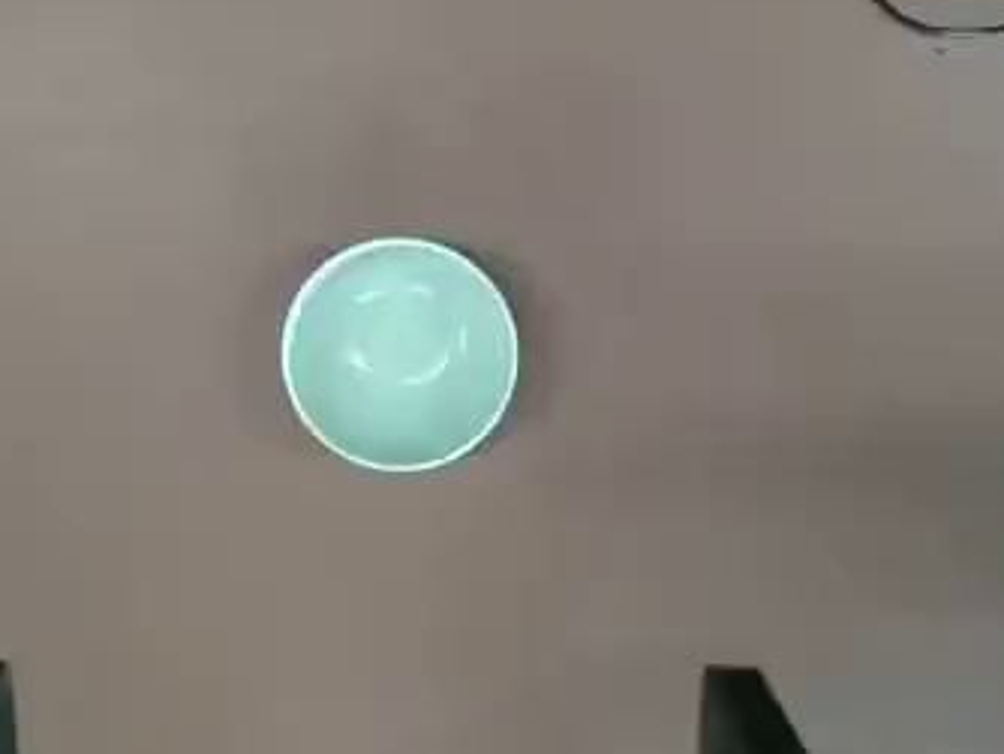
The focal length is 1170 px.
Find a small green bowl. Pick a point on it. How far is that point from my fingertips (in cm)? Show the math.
Where the fingertips would meet: pixel (364, 686), depth: about 15.6 cm
Small green bowl: pixel (398, 337), depth: about 63.1 cm
Ahead = object depth - fingertip depth = 63.1 - 15.6 = 47.5 cm
Right of the fingertips: about -0.7 cm
Down from the fingertips: about -3.5 cm
Total distance = sqrt(ahead^2 + right^2 + down^2) = sqrt(47.5^2 + (-0.7)^2 + (-3.5)^2) = 47.6 cm
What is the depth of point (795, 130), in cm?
62.5
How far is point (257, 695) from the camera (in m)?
0.675
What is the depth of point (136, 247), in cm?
64.5
